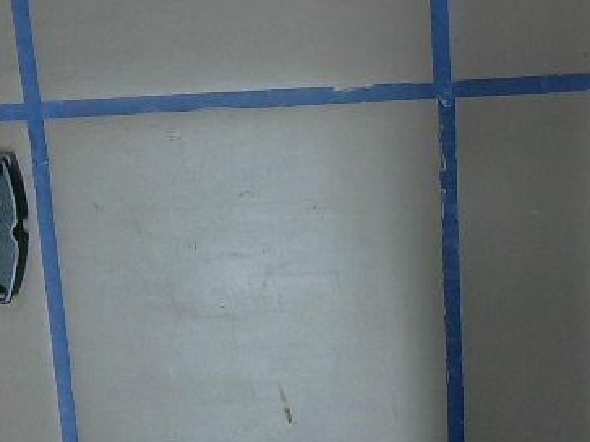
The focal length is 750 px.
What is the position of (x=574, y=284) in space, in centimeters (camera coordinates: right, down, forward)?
(16.5, 3.7, 43.6)

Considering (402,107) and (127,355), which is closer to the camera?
(402,107)

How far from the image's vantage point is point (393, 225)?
0.441 meters

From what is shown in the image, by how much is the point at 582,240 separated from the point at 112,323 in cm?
28.7

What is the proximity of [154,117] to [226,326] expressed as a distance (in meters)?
0.133

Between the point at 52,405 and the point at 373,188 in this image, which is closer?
the point at 373,188

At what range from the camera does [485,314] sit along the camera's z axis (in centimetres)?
44.5

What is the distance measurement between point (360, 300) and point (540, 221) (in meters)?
0.116

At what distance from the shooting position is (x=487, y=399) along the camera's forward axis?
1.494 feet

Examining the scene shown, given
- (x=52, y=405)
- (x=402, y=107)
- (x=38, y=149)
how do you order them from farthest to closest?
(x=52, y=405), (x=38, y=149), (x=402, y=107)

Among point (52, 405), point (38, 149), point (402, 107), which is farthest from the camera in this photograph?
point (52, 405)

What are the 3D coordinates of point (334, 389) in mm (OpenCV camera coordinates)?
(25, 103, 465)

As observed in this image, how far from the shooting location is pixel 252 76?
0.434m

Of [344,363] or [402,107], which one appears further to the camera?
[344,363]

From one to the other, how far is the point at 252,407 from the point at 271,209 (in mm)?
126

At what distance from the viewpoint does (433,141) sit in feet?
1.408

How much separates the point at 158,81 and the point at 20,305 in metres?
0.164

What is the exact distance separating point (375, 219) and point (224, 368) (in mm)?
132

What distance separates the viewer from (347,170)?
438mm

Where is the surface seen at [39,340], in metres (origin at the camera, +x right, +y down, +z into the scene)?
(-0.157, 0.074, 0.480)

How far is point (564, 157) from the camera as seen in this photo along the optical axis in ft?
1.386

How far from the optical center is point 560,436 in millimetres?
455

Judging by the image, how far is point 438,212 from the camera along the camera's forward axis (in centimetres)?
43.7
